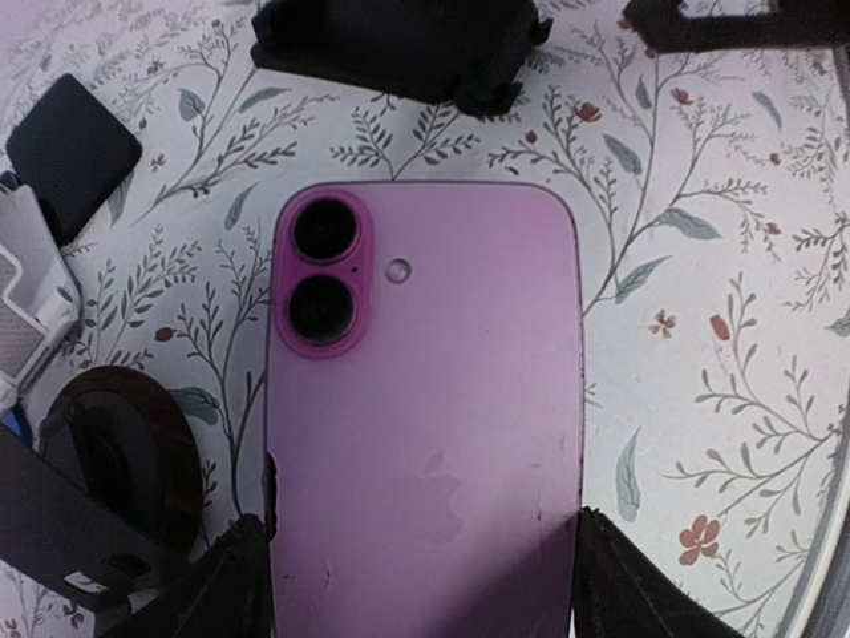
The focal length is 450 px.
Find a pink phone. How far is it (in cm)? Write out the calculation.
Pixel: (423, 398)
Opposite edges: (267, 410), (582, 410)
Size in pixels = 582 - 267 = 315 px
True size ~ 6.8 cm
Distance = focal length * true size / size in pixels = 450 * 6.8 / 315 = 9.7 cm
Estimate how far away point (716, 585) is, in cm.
12.0
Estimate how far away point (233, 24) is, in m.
0.223
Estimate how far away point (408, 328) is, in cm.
9.5
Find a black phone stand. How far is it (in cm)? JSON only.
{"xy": [352, 45], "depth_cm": 19.7}
